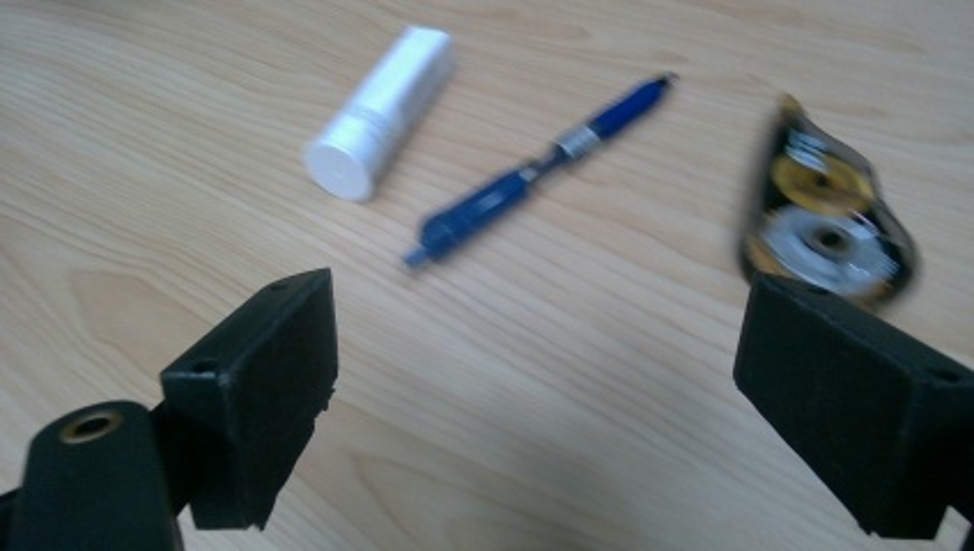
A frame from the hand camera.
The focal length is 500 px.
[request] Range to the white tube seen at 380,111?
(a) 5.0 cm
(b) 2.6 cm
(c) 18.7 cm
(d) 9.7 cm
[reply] c
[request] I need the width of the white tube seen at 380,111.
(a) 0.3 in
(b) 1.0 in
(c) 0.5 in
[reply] b
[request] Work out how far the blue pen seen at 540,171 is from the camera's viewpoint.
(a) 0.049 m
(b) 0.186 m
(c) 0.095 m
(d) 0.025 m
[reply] b
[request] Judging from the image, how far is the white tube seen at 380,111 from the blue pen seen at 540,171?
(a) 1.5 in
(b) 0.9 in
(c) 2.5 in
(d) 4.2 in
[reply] c
